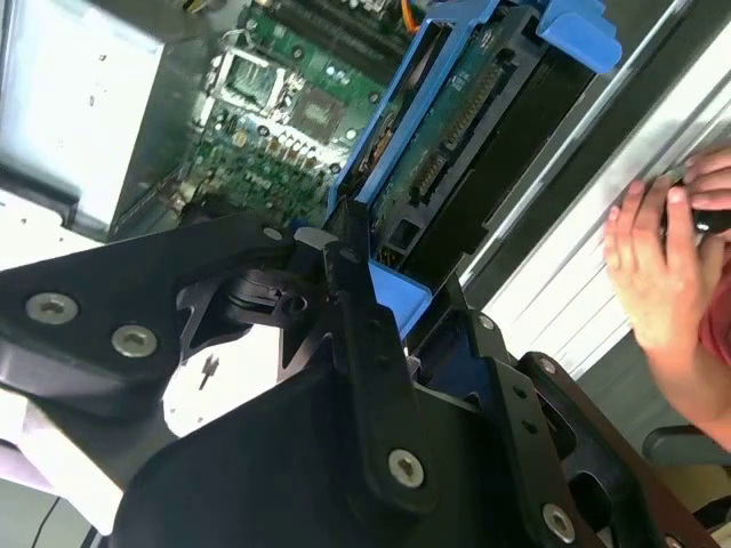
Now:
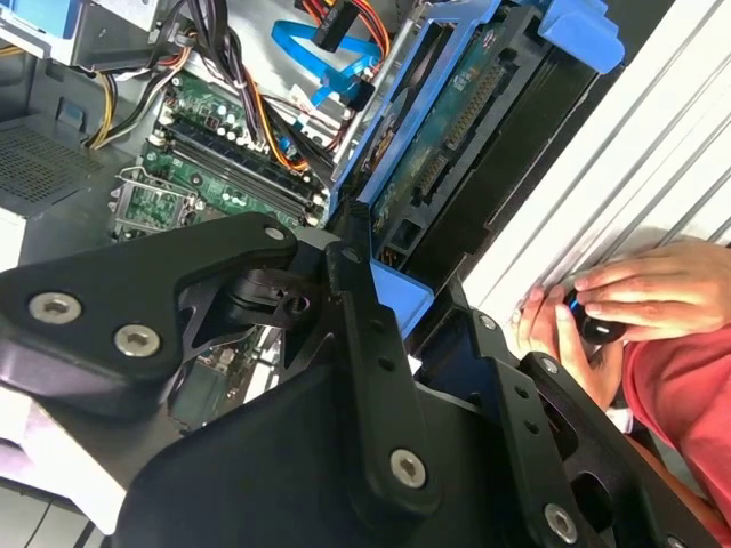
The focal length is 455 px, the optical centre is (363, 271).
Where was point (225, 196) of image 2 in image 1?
[329, 71]
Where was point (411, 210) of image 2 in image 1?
moved
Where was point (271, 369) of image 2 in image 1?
hidden
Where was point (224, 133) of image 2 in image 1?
out of view
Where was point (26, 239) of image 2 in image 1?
[158, 74]
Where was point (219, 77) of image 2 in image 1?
out of view
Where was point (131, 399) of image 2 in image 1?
on the gripper
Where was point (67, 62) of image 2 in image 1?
out of view
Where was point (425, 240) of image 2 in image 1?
moved
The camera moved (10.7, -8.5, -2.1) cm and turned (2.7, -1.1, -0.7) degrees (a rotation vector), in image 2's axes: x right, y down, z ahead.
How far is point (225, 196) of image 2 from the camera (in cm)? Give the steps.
In image 1: (329, 71)
Lens distortion: small
With the camera's turn undone = (329, 71) rotated by (-2.7, 1.1, 0.7) degrees = (341, 96)
Parallax in x = 341 - 225 = 116 px
Pixels from centre = 341 - 363 = -22 px
Depth = (focal length × move right - pixels from centre × move ahead) / parallax = (455 × 10.7 - (-22) × (-2.1)) / 116 = (4868.5 - 46.2) / 116 = 4822.3 / 116 = 41.6 cm
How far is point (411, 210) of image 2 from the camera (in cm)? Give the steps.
In image 1: it moved, so can't triangulate
Depth by eye ≈ 12.8 cm
